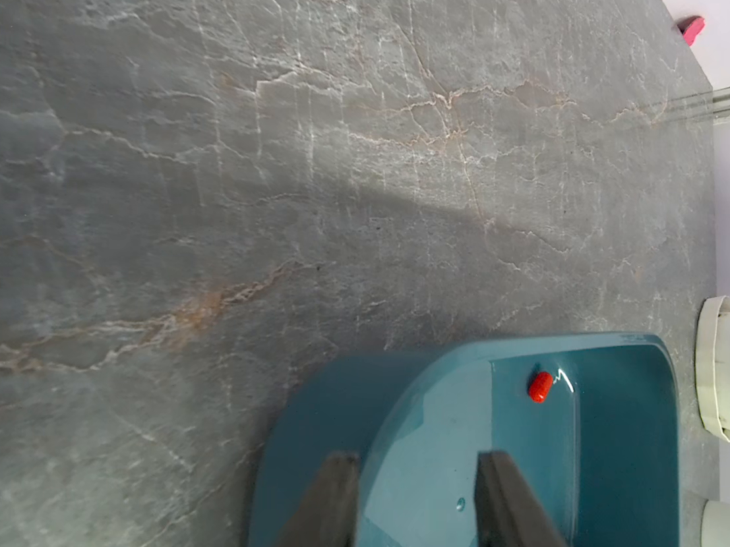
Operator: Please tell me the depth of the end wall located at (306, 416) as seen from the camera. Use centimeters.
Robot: Close to 15.0 cm.
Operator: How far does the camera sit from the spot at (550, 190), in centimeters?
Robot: Maybe 28.5 cm.
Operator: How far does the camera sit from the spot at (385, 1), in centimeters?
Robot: Roughly 19.3 cm from the viewpoint.
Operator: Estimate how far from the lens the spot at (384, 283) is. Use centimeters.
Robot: I'd estimate 19.5 cm.
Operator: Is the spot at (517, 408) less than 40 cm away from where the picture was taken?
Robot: Yep.
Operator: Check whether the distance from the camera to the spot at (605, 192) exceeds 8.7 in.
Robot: Yep.
